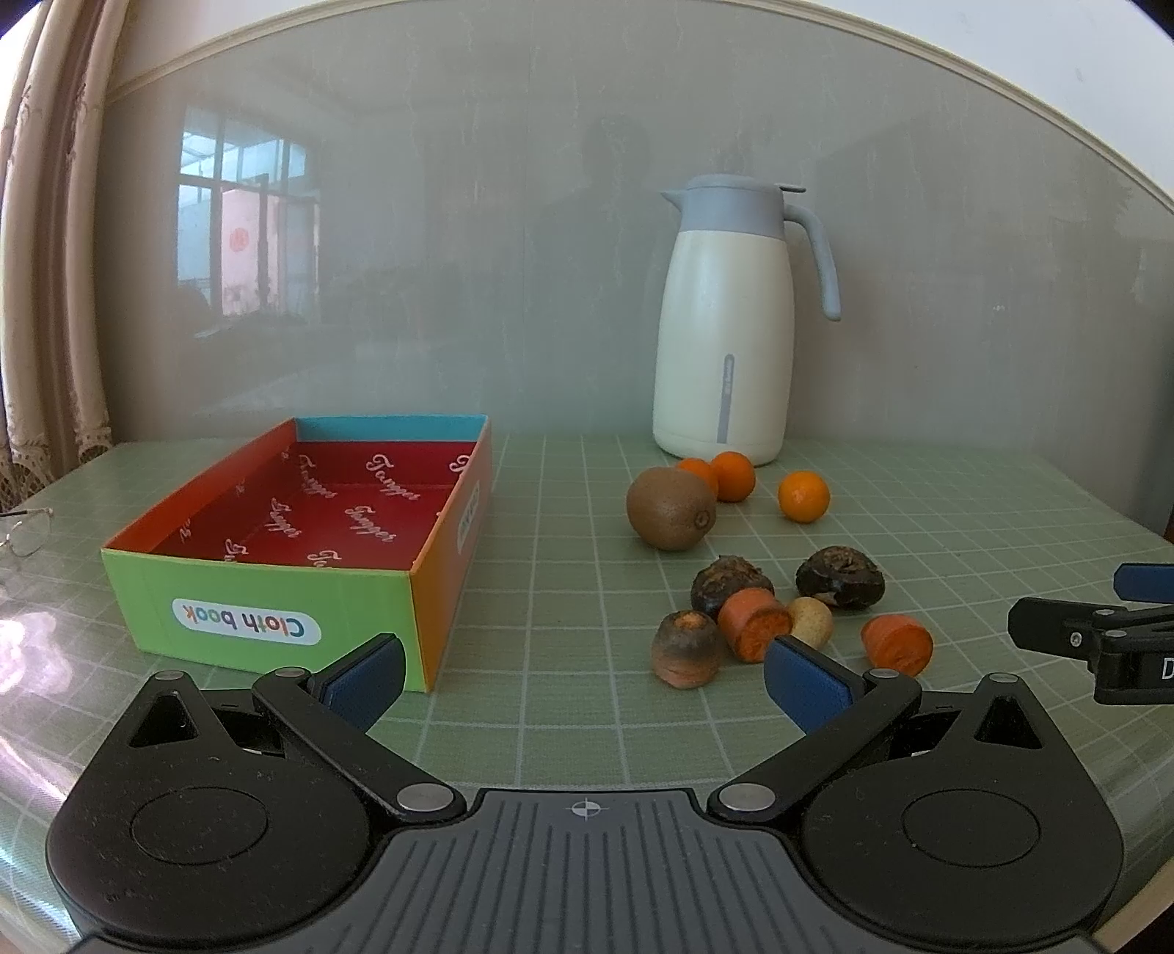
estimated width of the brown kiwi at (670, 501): 0.06 meters
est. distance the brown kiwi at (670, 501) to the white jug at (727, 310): 0.22 meters
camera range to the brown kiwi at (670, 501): 0.32 meters
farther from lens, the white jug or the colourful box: the white jug
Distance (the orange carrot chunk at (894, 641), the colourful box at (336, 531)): 0.34 meters
